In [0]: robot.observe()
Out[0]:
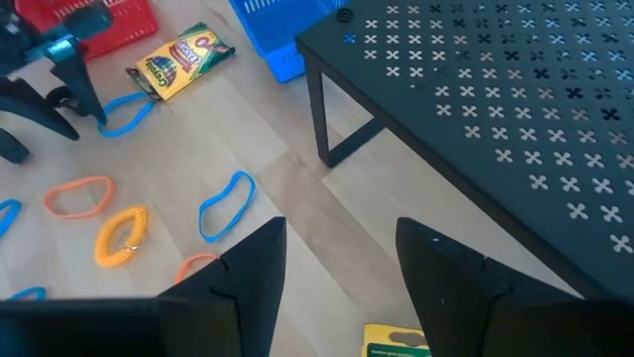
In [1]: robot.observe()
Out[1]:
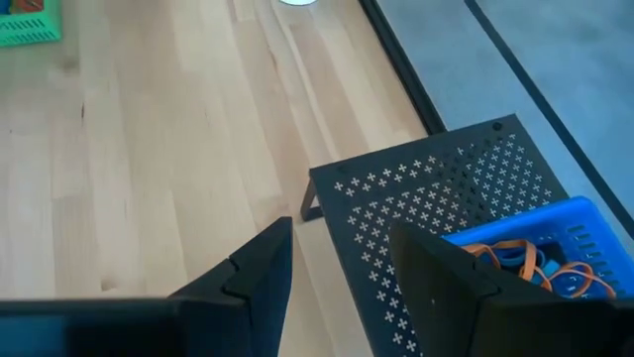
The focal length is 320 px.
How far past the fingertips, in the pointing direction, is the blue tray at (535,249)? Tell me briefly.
Looks like 0.114 m.
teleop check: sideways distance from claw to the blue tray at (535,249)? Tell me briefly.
Just about 0.158 m right.
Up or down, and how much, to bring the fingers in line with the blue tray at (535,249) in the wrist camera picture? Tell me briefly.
0.083 m down in the wrist view.
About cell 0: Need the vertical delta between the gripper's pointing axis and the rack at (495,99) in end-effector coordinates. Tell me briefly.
A correction of 0.037 m up.
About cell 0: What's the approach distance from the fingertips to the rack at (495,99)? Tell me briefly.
About 0.052 m.
